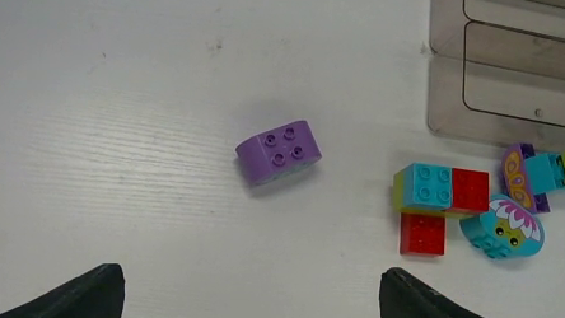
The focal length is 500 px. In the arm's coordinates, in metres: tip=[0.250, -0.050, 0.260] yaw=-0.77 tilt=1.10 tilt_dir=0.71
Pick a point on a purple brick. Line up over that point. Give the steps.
Purple brick: pixel (280, 152)
Spot straight below the gripper: (200, 307)
Gap right in the picture ≈ 0.053 m
Gap up in the picture ≈ 0.114 m
Picture right, in the arm's axes = (cos(yaw), sin(yaw)) = (cos(-0.77), sin(-0.77)) = (0.718, -0.696)
Picture up, in the arm's axes = (-sin(yaw), cos(yaw)) = (0.696, 0.718)
Move = gap right × picture right + gap up × picture up = 0.053 × (0.718, -0.696) + 0.114 × (0.696, 0.718) = (0.117, 0.045) m
New position = tip + move = (0.250, -0.050) + (0.117, 0.045) = (0.367, -0.005) m
Distance to move = √(0.117² + 0.045²) = 0.125 m
Already lined up (within 0.02 m)? 0.125 ≥ 0.02, so no
